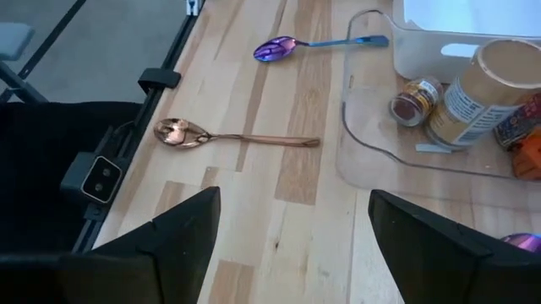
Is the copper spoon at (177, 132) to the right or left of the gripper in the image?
left
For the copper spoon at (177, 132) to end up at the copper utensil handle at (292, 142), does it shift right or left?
right
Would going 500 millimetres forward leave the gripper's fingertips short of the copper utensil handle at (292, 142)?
no
